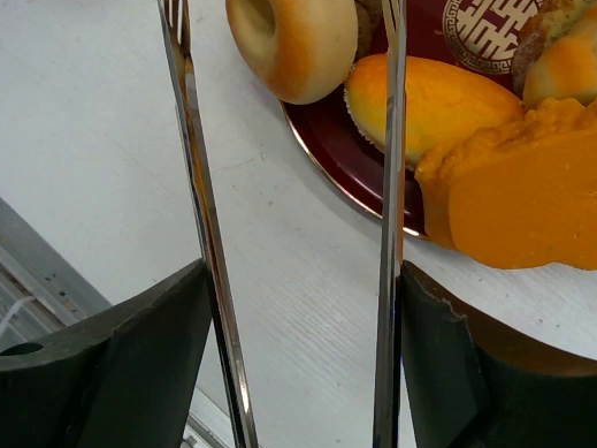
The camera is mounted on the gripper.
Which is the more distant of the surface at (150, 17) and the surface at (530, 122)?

surface at (150, 17)

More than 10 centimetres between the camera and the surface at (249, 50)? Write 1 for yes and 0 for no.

1

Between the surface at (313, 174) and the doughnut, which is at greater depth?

surface at (313, 174)

